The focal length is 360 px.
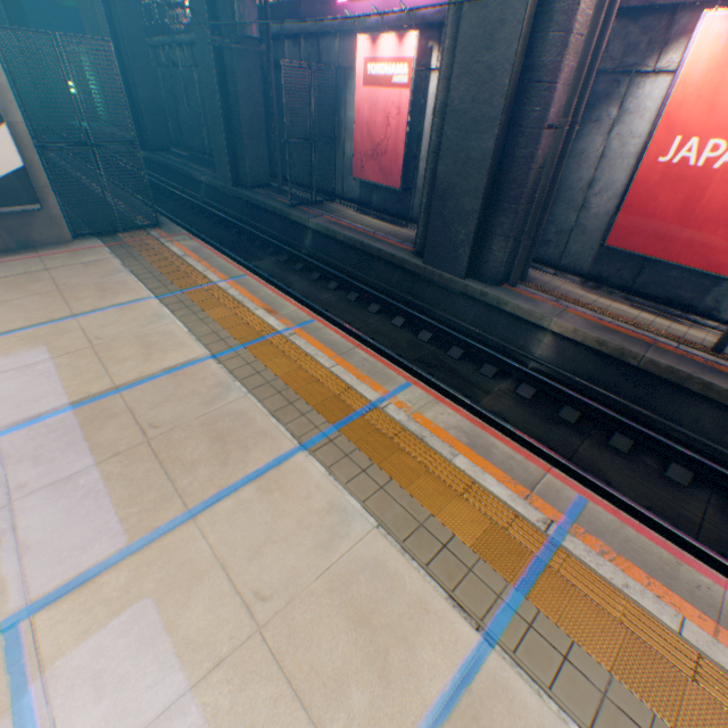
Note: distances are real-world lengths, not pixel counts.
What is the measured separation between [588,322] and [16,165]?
47.3 ft

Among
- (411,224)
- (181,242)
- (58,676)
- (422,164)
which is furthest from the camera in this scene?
(411,224)

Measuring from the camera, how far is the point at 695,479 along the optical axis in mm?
6680

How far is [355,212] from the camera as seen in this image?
15.8 meters

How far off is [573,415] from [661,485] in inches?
72.2

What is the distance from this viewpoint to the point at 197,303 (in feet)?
27.6

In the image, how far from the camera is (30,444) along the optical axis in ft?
16.2

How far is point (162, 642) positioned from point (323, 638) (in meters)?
1.44

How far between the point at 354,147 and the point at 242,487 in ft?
45.6

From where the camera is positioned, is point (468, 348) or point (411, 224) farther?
point (411, 224)

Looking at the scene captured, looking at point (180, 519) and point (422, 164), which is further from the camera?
point (422, 164)

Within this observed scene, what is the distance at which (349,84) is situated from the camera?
1405 cm

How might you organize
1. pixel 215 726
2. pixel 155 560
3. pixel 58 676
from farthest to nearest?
pixel 155 560, pixel 58 676, pixel 215 726

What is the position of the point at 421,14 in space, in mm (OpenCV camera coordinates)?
(1730, -10533, 10961)

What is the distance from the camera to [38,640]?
323 cm

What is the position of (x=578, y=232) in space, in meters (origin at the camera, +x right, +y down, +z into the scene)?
(6.03, -3.69, 10.23)

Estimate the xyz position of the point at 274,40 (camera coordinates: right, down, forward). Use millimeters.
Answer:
(-3944, -14294, 16078)

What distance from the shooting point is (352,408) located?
5.87 m

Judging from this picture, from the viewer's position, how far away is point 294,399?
597 centimetres

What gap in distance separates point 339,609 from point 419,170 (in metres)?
13.7

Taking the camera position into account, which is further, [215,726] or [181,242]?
[181,242]

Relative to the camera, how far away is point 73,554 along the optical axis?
3826 mm

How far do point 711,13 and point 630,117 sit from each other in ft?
6.41
